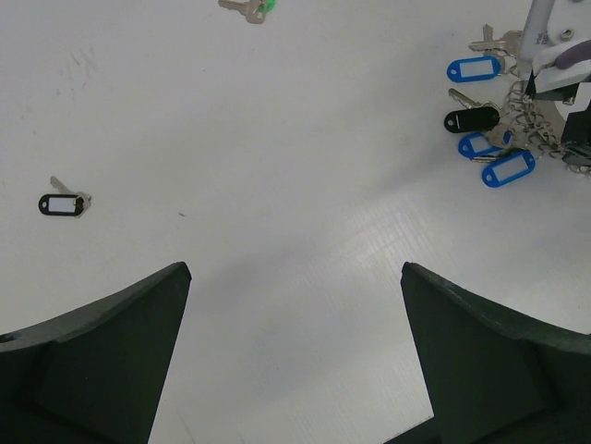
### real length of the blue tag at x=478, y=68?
~5.1 centimetres

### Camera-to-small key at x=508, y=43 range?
~34.5 centimetres

